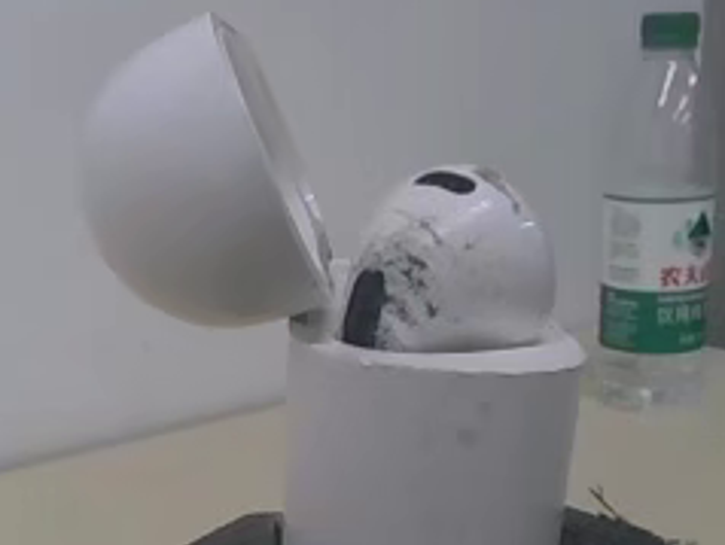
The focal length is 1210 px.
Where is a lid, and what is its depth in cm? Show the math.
Position in the image: (196, 175)
Endpoints: (139, 49), (246, 325)
Size in the image = sqrt((246 - 139)^2 + (325 - 49)^2) = 296 px
Real size: about 2.0 cm
Distance from the camera = focal length * real size / size in the image = 1210 * 2.0 / 296 = 8.2 cm
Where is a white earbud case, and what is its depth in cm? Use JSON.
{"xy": [434, 513], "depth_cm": 8.1}
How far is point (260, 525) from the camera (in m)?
0.09
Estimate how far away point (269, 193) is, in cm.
7.7
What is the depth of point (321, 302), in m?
0.08
